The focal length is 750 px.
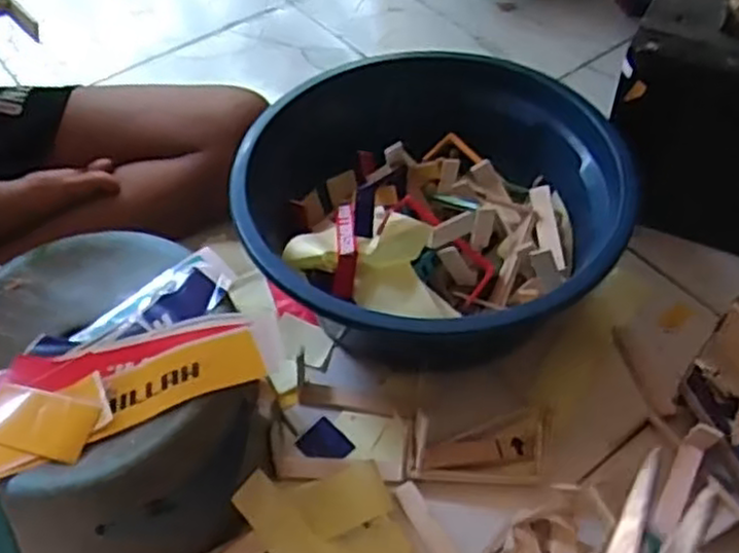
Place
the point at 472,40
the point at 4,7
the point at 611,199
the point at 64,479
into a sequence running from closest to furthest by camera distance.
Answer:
1. the point at 64,479
2. the point at 4,7
3. the point at 611,199
4. the point at 472,40

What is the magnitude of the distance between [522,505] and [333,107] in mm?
421

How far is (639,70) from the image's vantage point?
0.680 m

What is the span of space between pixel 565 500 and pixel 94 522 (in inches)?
13.59

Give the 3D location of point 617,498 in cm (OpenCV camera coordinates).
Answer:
(20.4, 18.3, 61.8)

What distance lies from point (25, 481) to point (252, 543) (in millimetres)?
178

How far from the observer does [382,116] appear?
2.577ft

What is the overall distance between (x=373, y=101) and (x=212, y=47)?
0.382 metres

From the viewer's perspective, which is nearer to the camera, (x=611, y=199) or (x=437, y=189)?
(x=611, y=199)

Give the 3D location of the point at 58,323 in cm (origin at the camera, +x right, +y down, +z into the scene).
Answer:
(-23.5, 3.5, 56.7)

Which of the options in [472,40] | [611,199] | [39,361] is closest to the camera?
[39,361]

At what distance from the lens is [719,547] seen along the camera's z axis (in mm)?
605

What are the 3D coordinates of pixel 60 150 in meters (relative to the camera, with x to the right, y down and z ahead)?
(-0.323, -0.132, 0.784)

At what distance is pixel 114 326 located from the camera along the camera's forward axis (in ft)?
1.832

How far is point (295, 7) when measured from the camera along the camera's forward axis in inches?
43.15

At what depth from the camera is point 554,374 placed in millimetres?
691

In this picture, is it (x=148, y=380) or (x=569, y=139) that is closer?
(x=148, y=380)

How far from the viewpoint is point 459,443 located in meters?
0.656

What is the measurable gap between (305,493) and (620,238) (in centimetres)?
33.4

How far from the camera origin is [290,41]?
3.412 ft

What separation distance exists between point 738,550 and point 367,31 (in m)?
0.778

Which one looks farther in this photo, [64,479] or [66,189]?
[66,189]

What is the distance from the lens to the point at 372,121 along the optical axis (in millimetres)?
786
